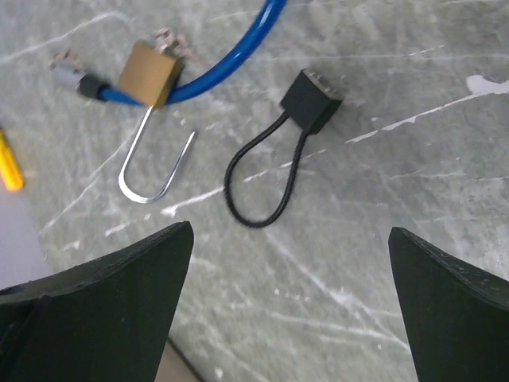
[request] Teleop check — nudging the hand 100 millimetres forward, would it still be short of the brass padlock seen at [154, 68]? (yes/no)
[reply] Yes.
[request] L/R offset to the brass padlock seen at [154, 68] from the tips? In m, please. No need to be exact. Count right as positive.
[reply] -0.12
